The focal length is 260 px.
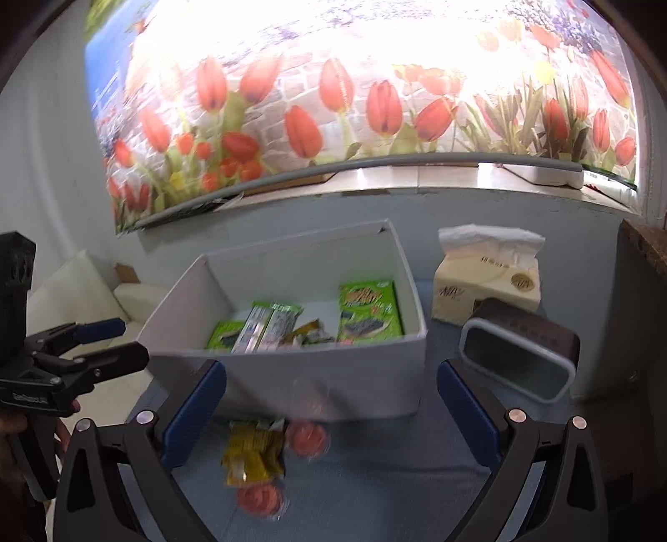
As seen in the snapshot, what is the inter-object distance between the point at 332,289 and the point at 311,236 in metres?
0.09

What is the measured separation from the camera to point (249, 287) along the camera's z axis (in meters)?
0.40

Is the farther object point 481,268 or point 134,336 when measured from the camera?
point 134,336

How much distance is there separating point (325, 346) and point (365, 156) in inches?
13.70

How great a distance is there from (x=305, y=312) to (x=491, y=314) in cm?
26.0

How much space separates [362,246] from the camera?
34.1 cm

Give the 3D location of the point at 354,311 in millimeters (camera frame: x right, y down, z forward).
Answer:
(33, 30, 319)

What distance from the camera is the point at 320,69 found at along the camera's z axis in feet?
0.99

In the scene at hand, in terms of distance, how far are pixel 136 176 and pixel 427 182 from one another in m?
0.73

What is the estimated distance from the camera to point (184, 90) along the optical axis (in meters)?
0.35

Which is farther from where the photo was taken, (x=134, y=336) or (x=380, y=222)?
(x=134, y=336)

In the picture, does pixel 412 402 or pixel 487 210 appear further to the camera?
pixel 487 210

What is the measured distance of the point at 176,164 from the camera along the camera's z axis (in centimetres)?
46.9

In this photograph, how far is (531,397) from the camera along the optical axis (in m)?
0.19

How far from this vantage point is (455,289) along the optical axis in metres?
0.27

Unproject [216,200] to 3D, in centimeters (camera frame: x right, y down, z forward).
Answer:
(-26.0, -20.3, 53.1)

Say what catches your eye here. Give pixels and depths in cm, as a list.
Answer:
- white box (292, 380): 19.5 cm
- tissue pack (488, 279): 24.8 cm
- grey-rimmed container (517, 367): 19.7 cm
- yellow packet (252, 452): 19.8 cm

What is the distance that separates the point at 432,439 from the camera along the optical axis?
199 millimetres
